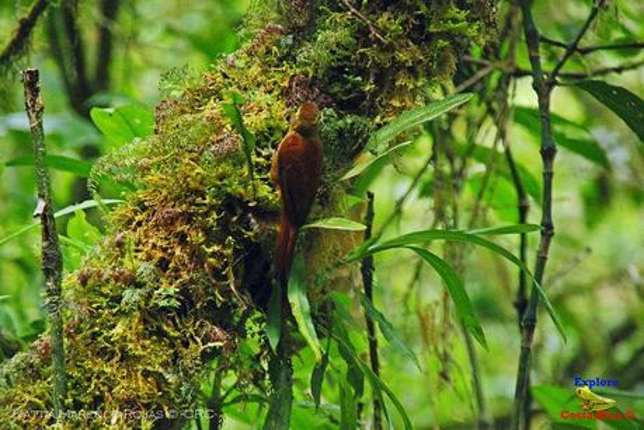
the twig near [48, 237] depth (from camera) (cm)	104.6
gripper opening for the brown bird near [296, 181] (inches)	1.5
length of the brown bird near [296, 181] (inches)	5.7
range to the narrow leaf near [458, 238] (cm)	116.2
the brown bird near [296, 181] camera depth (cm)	112.2
